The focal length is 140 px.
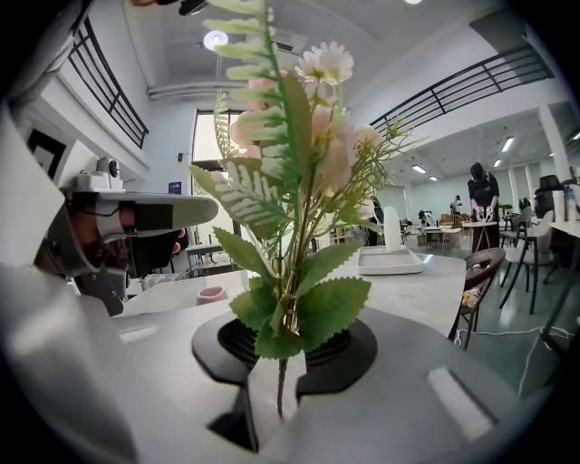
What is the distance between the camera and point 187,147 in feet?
7.951

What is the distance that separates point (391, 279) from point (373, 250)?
0.281m

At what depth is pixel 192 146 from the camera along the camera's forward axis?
2.586 metres

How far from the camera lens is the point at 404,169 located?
3453 mm

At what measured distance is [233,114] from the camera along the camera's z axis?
10.013ft

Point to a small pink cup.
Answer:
[210, 295]

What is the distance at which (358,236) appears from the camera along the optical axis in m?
3.859

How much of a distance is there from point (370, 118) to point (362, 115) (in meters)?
0.361

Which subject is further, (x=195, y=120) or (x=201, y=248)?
(x=195, y=120)

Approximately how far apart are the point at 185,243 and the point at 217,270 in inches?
30.38

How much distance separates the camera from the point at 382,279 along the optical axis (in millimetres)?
338

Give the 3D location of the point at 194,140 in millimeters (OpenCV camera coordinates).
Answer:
(-2336, -2153, 2641)

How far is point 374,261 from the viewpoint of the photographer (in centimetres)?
46.8

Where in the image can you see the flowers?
(294, 154)

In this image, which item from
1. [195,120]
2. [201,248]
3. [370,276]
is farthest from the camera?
[195,120]

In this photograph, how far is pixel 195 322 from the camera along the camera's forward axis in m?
0.242

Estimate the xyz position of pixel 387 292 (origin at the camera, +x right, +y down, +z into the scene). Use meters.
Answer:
(0.237, 0.157, 0.270)

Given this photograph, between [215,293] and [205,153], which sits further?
[205,153]

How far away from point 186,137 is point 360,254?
155.90 inches
